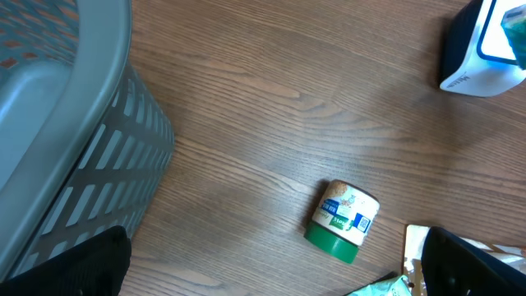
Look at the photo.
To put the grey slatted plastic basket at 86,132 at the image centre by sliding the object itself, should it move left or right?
right
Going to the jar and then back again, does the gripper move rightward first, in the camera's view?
yes
